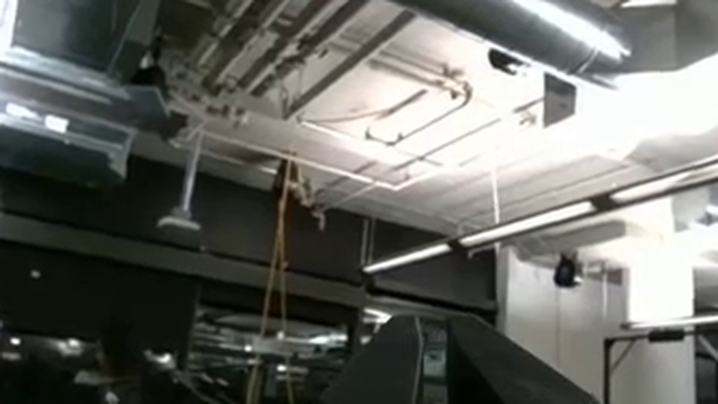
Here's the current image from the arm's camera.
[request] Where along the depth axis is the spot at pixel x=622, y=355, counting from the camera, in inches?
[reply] 180.7
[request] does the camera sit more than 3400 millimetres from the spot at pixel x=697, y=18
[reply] No
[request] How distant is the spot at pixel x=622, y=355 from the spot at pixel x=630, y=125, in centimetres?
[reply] 214.5
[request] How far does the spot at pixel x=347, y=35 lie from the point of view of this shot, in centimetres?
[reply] 334.2
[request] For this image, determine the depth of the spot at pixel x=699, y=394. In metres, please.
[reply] 4.491
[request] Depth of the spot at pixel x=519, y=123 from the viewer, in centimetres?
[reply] 380.1
